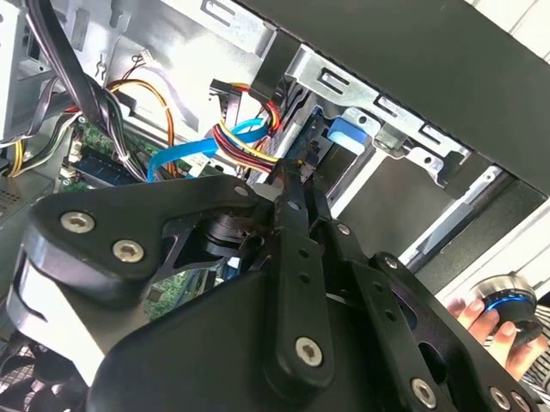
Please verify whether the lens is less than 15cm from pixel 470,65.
Yes.
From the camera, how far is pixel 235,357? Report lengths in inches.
2.5in.
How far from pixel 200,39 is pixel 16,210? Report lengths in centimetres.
21.8cm.
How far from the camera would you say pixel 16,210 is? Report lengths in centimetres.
29.6cm.
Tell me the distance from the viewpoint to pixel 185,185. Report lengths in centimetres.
9.8cm.
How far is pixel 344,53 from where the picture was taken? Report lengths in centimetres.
11.7cm.
